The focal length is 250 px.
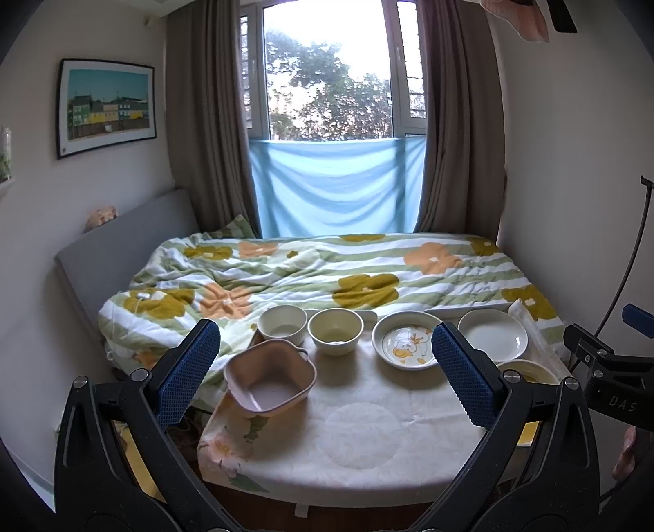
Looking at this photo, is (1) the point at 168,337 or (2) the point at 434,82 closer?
(1) the point at 168,337

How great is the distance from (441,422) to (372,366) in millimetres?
195

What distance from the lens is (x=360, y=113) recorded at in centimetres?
143.6

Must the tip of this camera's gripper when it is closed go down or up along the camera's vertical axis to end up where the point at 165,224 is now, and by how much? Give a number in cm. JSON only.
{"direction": "up", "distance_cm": 20.1}

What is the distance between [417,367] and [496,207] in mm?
1491

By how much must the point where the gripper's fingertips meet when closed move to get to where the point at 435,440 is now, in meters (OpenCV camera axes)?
(0.171, 0.257, 0.152)

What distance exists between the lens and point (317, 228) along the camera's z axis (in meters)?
1.658

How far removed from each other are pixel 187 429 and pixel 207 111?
5.571 ft

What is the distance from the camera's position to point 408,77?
1.292 meters

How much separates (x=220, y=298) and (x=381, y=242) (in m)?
0.932

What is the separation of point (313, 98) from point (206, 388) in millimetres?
1634

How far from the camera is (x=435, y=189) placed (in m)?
1.483

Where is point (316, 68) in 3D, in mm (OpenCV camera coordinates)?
(-61, -1192, 1315)

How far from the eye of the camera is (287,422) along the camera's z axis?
369 mm

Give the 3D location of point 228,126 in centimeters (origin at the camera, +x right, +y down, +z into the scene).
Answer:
(-57.6, -74.9, 128.9)

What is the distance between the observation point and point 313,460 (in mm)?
297

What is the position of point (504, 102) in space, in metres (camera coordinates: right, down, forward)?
(1.192, -1.003, 1.140)

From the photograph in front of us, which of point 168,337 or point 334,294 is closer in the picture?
point 168,337

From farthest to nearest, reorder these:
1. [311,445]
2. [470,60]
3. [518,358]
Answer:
[470,60] → [518,358] → [311,445]

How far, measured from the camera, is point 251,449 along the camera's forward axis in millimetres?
319

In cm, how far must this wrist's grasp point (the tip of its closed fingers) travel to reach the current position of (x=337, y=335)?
46.8

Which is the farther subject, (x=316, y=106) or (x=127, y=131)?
(x=316, y=106)

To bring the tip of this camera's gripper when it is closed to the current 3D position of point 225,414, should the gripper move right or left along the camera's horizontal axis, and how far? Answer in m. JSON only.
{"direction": "left", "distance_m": 0.188}

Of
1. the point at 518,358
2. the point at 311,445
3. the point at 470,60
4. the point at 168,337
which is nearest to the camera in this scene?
the point at 311,445

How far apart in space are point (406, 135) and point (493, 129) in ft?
2.006

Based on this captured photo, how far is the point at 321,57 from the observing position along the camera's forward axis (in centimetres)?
127.9

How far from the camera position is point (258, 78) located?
4.254 ft
